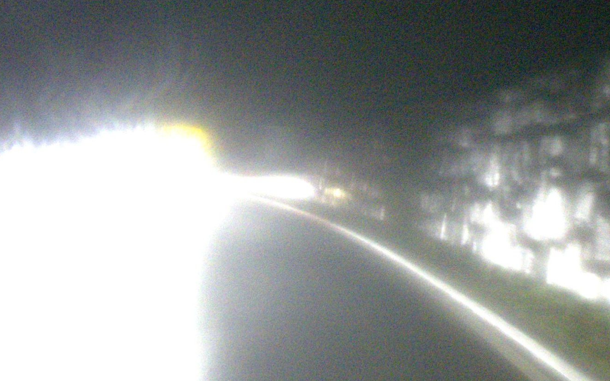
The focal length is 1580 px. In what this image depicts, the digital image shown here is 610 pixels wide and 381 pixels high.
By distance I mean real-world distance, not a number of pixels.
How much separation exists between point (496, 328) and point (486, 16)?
121 ft

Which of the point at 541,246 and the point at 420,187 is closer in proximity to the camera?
the point at 541,246

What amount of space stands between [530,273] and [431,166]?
1347 cm

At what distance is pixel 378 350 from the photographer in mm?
12905

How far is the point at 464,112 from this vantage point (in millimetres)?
30025

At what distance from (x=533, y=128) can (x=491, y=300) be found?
5552 mm

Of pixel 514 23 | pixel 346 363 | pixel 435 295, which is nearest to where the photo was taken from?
pixel 346 363

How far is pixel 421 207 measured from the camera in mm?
33294

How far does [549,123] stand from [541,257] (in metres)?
2.23

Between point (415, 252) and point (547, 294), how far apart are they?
9.21m

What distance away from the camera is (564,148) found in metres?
18.6

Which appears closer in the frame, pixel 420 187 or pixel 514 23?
pixel 420 187

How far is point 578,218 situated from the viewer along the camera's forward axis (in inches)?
675

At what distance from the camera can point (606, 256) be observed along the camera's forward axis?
50.9 feet

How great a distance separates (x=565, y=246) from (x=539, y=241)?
1.75 m

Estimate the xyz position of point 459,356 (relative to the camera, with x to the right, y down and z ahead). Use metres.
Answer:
(1.24, 1.33, 12.69)

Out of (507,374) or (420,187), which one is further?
(420,187)

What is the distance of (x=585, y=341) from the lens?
41.0 ft

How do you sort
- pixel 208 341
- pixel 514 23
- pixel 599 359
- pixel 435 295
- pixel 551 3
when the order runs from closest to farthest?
pixel 599 359 < pixel 208 341 < pixel 435 295 < pixel 551 3 < pixel 514 23

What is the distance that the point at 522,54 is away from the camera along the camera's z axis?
140ft

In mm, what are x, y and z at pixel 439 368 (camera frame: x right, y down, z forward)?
(1012, 1336, 11904)

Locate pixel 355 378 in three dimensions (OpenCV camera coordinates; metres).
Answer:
(0.37, 1.36, 11.57)

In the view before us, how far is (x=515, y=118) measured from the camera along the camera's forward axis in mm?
23269
